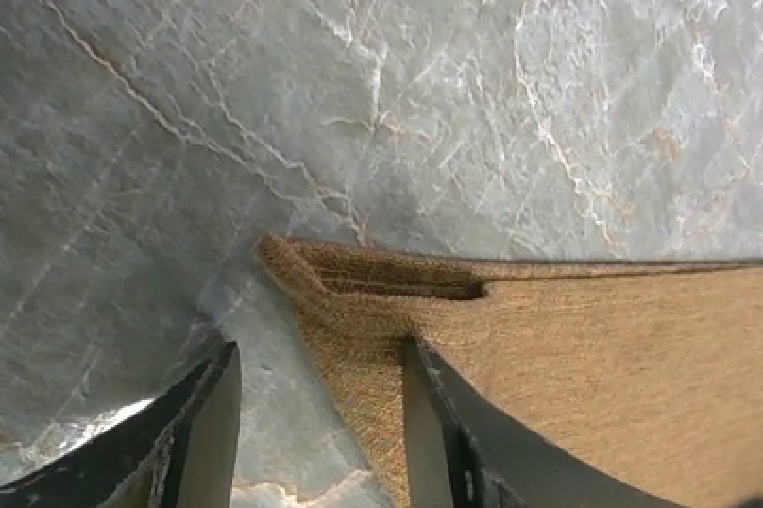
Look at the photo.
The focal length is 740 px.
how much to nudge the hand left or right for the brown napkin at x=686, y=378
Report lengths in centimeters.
14.9 cm to the right
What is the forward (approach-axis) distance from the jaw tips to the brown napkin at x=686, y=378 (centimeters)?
About 7.6 cm
